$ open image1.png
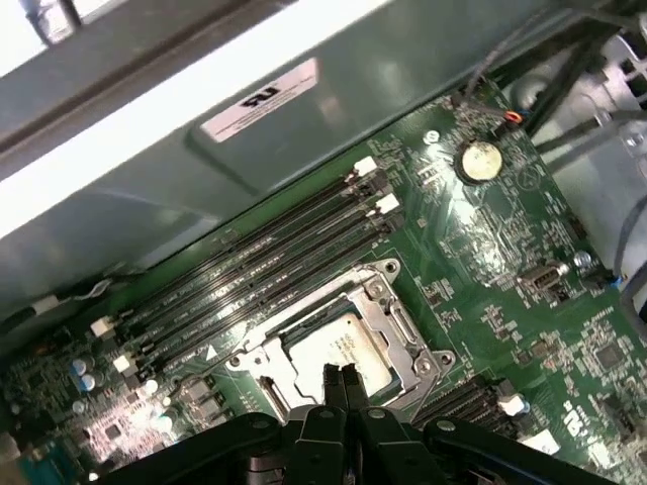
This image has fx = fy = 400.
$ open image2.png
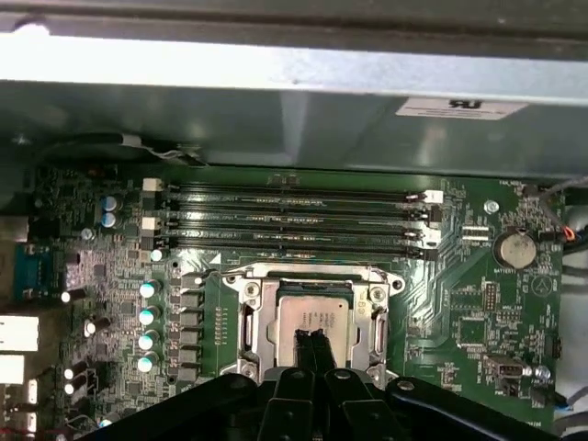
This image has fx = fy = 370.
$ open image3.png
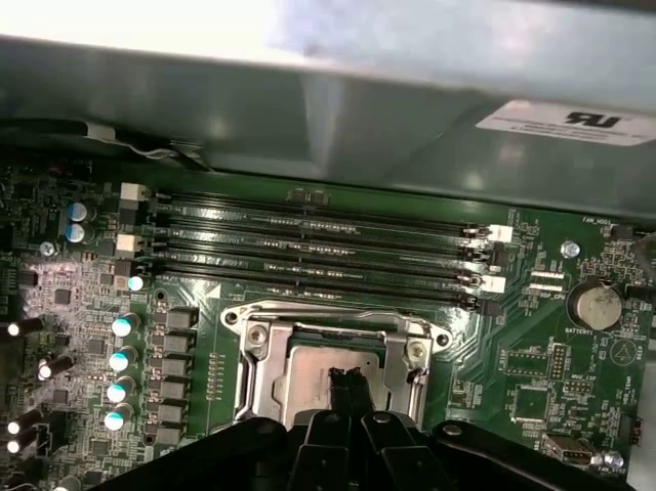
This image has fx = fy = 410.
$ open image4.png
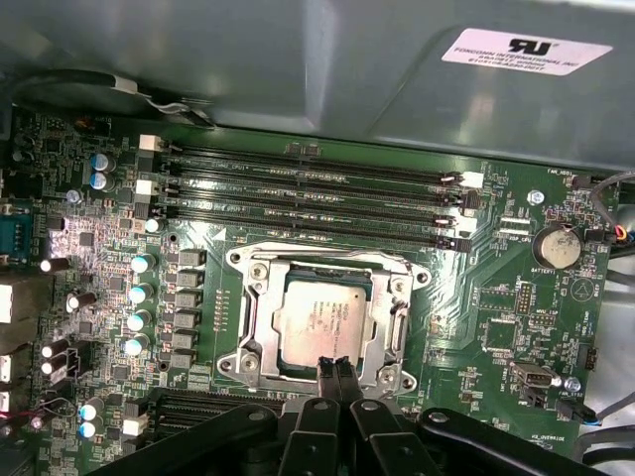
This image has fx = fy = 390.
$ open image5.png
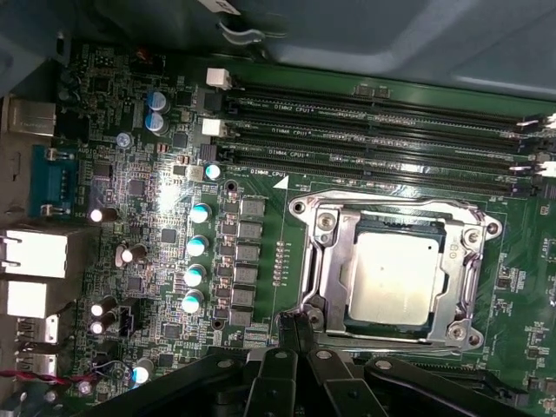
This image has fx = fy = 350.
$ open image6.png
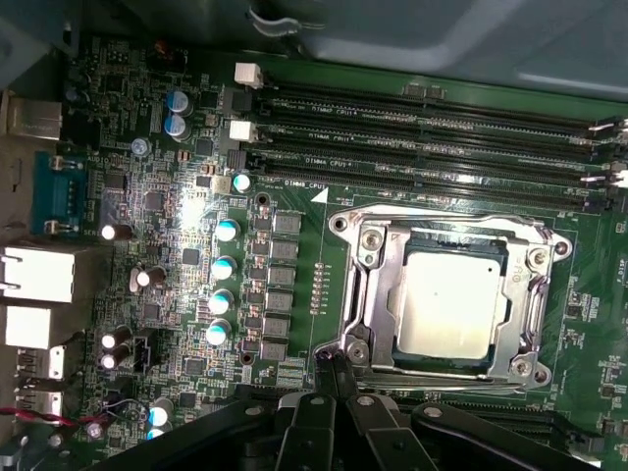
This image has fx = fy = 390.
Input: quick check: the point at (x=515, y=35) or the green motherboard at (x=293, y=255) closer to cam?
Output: the point at (x=515, y=35)
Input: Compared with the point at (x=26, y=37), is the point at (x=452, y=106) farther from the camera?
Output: yes
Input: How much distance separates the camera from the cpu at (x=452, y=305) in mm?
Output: 158 mm
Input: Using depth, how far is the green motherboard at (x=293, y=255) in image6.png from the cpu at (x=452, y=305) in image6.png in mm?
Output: 68 mm
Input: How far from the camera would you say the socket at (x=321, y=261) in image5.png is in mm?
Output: 161 mm
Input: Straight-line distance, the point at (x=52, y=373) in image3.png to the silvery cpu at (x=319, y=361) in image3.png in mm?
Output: 114 mm
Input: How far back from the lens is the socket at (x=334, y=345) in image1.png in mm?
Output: 202 mm
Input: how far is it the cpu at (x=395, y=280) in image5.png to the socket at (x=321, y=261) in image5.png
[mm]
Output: 36 mm
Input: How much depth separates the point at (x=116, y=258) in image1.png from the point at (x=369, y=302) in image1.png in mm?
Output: 28 mm
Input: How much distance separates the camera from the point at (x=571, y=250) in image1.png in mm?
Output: 210 mm
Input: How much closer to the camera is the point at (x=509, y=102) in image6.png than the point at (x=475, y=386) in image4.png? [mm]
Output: 49 mm
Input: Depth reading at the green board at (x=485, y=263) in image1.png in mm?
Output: 209 mm
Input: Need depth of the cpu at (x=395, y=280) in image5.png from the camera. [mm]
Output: 160 mm
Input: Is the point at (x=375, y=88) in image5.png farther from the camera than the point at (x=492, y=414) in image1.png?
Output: no
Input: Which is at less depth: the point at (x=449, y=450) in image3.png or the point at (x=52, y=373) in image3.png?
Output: the point at (x=449, y=450) in image3.png
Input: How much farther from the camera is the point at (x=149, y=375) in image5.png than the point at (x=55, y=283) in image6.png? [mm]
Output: 31 mm
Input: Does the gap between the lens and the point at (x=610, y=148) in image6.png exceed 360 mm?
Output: no
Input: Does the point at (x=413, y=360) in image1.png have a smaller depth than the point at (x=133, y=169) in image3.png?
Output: no
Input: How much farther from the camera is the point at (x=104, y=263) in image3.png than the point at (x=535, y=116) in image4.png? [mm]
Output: 51 mm
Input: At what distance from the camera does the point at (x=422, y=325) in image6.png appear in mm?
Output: 159 mm
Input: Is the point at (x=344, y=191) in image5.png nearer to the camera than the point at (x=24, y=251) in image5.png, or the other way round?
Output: the point at (x=24, y=251) in image5.png
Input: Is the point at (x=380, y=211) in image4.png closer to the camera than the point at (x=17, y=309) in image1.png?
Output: no
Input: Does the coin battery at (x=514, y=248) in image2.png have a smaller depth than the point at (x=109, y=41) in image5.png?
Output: no
